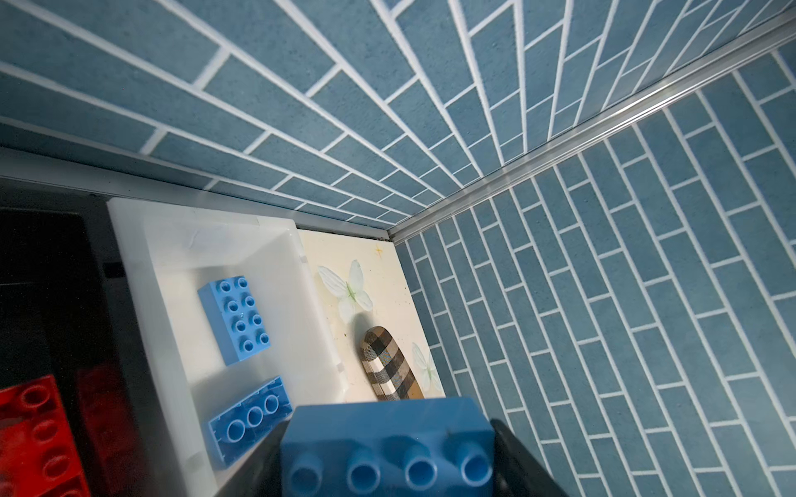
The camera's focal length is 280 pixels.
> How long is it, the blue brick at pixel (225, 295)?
6.2 centimeters.
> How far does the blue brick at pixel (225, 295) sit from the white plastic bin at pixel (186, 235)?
6.6 centimeters.
